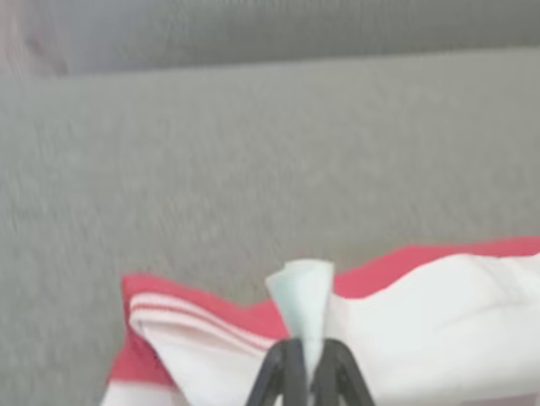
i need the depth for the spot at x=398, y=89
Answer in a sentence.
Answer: The spot at x=398, y=89 sits 34.7 centimetres from the camera.
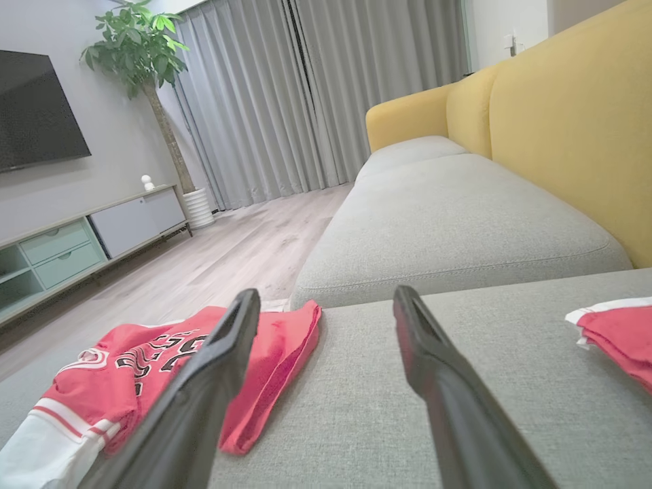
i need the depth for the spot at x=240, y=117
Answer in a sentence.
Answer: The spot at x=240, y=117 sits 375.3 centimetres from the camera.
